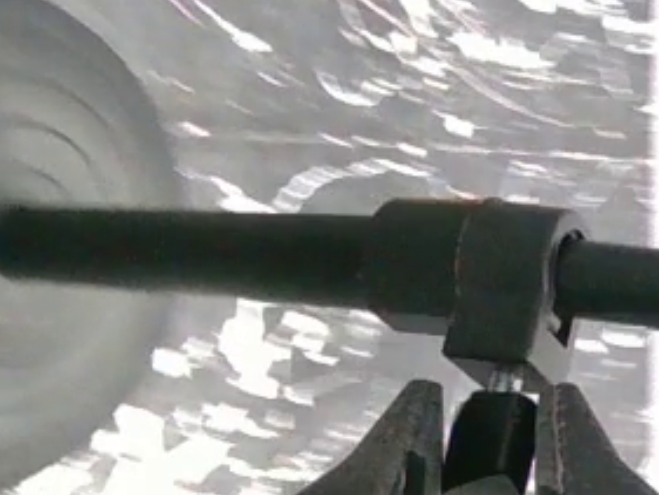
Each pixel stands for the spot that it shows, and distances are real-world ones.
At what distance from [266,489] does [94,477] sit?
0.067m

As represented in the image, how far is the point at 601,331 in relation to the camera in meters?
0.548

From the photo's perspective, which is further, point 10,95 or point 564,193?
point 564,193

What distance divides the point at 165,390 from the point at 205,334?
21 mm

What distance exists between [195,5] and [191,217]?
4.71 inches

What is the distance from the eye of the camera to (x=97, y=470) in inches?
10.71

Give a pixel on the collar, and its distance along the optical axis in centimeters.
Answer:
[484,282], 14.7 centimeters

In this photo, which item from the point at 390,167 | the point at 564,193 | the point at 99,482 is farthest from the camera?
the point at 564,193

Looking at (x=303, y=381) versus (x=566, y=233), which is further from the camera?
(x=303, y=381)

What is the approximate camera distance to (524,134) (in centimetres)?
46.5

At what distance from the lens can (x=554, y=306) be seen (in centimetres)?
14.8

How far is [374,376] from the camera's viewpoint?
370mm

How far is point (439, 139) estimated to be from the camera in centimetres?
40.3

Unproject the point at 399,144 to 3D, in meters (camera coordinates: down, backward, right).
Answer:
(-0.038, -0.380, 0.027)

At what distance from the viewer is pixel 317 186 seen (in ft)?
1.121

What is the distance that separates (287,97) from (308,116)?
1.2 centimetres

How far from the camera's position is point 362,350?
36.4 centimetres

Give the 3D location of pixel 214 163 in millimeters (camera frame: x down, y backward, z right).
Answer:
(-24, -304, -31)

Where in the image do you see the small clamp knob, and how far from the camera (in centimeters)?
(488, 453), 13.7 centimeters
